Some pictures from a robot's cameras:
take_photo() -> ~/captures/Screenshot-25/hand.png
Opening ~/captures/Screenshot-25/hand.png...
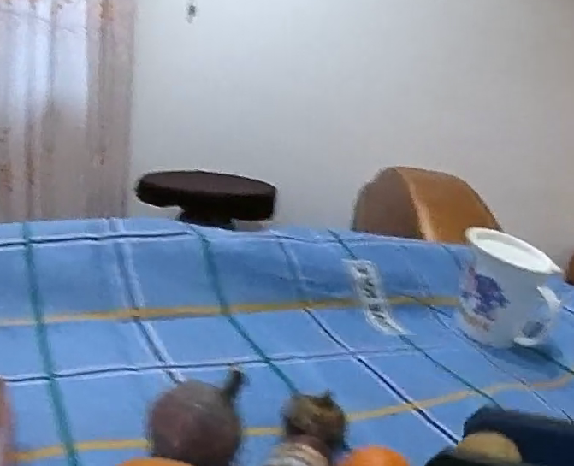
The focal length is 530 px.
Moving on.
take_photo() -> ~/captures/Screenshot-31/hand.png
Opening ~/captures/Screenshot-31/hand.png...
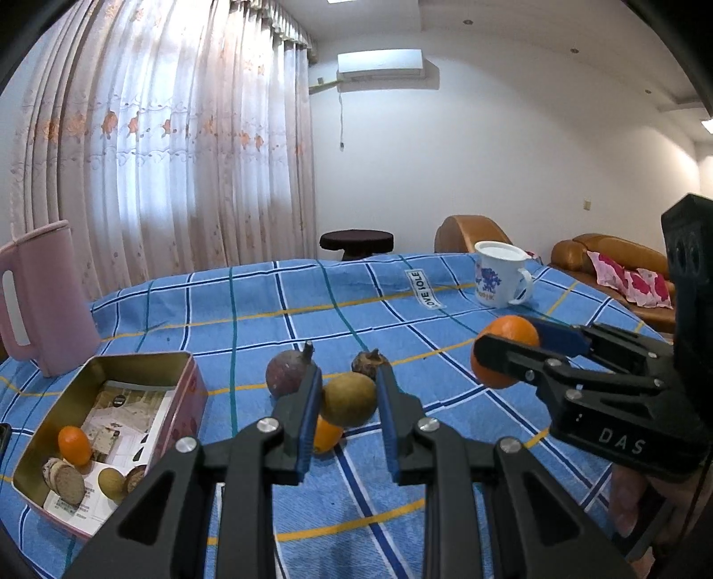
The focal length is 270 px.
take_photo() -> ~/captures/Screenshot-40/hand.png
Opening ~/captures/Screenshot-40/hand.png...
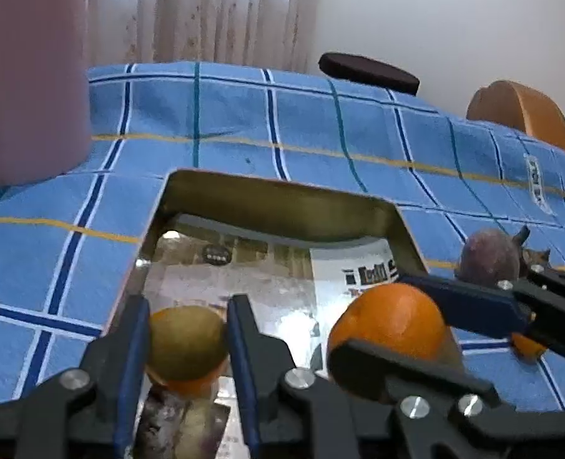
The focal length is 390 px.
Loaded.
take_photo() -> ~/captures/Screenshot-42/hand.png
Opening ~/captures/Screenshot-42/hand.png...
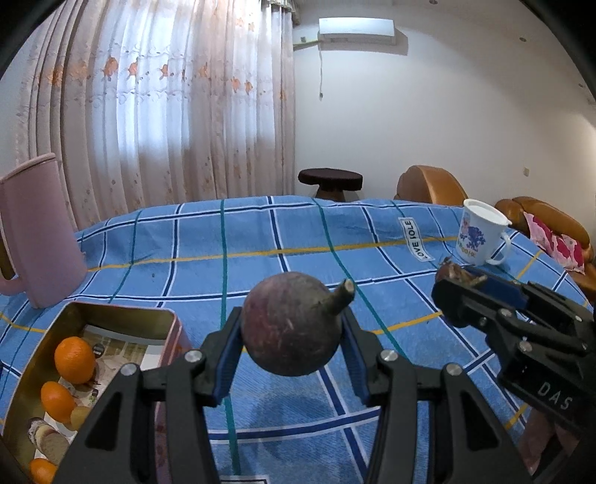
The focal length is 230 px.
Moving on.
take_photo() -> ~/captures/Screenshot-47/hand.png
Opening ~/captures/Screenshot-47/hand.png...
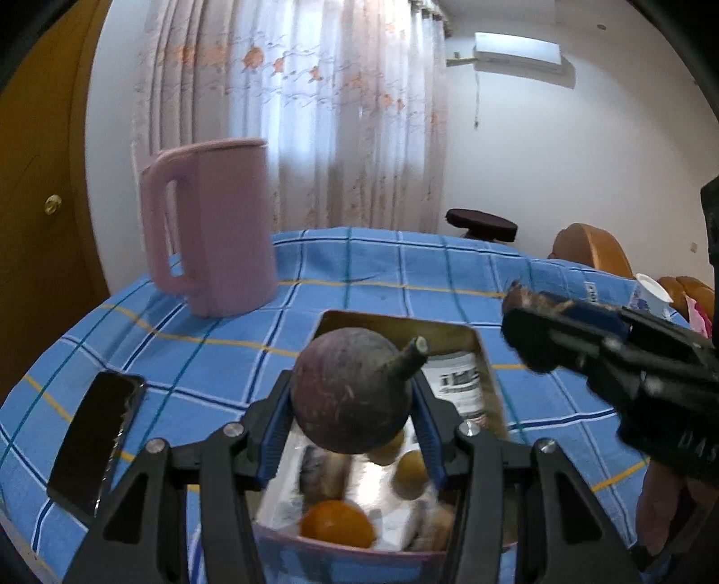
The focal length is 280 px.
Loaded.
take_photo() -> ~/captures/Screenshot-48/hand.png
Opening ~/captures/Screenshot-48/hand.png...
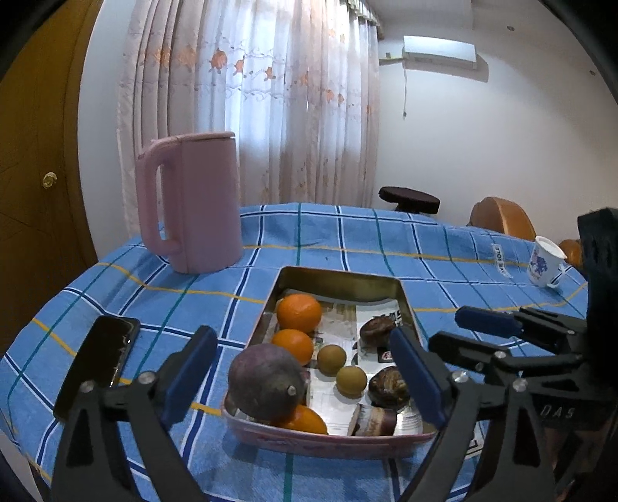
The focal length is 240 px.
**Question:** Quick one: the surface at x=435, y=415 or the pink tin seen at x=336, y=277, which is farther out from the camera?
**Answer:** The pink tin seen at x=336, y=277.

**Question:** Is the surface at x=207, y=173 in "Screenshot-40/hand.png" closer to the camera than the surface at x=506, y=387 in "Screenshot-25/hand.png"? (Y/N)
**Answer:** Y.

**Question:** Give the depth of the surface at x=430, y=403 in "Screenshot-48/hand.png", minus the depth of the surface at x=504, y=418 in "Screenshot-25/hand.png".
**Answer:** -0.090 m.

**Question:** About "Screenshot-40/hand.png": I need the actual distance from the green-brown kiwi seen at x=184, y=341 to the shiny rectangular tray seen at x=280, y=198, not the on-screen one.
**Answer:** 0.143 m.

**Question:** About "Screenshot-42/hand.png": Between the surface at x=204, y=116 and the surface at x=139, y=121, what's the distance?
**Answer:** 0.425 m.

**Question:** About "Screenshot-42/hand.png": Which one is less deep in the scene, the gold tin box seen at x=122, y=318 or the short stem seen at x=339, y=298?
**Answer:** The short stem.

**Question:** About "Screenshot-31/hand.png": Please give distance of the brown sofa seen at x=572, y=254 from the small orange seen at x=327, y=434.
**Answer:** 2.646 m.

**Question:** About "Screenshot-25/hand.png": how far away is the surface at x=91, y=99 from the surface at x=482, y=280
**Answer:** 1.998 m.

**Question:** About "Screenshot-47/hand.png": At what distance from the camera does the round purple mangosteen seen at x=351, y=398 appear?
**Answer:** 0.084 m.

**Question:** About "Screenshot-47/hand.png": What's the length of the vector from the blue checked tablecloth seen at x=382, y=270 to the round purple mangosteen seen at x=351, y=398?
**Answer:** 0.335 m.

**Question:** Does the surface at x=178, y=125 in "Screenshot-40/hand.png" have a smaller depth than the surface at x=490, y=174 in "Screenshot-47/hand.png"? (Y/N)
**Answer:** Y.

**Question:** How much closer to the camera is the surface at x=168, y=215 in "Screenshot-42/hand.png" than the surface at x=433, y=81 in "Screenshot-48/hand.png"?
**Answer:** 1.310 m.

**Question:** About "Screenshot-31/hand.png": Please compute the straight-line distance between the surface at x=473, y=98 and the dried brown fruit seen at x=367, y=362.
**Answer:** 2.790 m.

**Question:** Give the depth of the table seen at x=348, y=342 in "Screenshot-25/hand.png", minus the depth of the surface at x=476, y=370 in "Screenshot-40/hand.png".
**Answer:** 0.233 m.

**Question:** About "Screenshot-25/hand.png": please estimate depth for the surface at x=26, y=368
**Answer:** 0.306 m.

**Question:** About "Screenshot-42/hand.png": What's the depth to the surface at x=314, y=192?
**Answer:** 2.370 m.

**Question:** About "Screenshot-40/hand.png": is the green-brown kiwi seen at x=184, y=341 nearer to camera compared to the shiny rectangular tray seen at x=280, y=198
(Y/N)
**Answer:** Y.

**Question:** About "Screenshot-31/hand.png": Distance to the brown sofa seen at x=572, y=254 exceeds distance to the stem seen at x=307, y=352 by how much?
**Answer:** 1.572 m.

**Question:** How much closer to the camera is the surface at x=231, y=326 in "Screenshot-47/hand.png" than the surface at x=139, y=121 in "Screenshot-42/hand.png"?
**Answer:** 0.484 m.

